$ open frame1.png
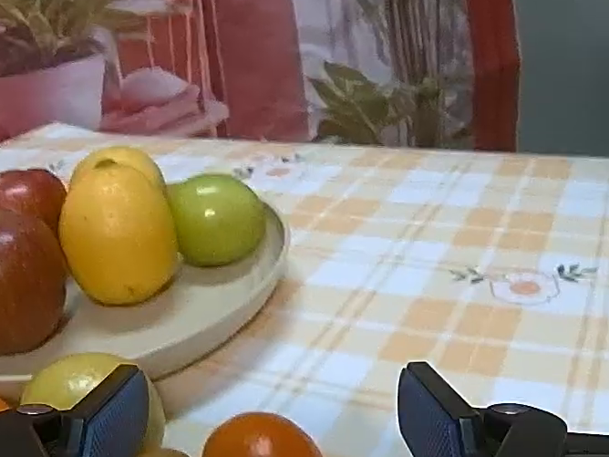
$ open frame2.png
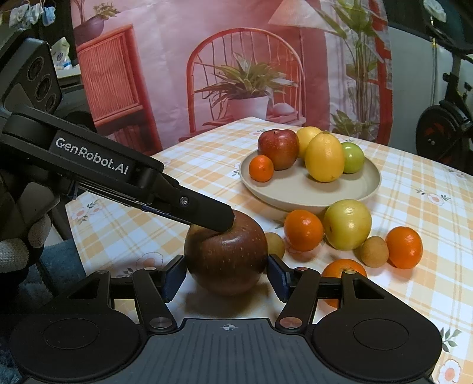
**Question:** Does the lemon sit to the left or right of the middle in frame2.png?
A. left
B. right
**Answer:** B

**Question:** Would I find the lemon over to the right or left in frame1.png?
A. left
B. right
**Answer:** A

